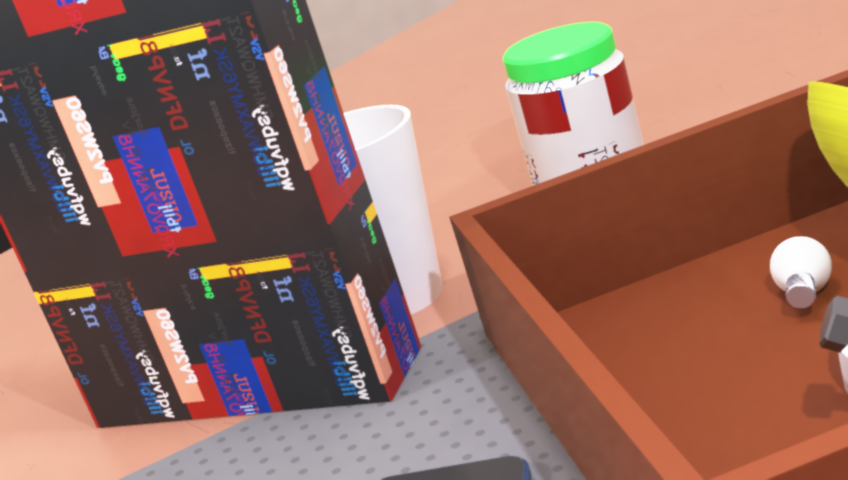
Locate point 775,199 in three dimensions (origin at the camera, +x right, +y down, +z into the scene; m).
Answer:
(0.198, -0.023, 0.668)

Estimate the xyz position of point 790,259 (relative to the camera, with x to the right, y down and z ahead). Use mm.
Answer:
(181, 10, 585)

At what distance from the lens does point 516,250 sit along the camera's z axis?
25.27 inches

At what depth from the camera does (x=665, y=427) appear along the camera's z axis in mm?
531

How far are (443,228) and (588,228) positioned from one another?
0.197 m

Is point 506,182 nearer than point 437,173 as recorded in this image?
Yes

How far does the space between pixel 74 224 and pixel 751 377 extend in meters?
0.357

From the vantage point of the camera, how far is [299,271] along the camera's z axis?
0.607 m

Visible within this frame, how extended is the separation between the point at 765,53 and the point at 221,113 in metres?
0.552

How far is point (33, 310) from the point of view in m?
0.920

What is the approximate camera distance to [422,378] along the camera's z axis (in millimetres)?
642

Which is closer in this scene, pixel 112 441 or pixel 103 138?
pixel 103 138

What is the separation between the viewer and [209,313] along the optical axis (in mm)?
636

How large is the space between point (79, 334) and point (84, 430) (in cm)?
7.0

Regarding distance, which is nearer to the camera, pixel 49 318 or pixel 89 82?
pixel 89 82

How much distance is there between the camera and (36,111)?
1.996ft

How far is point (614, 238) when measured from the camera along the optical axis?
653 millimetres
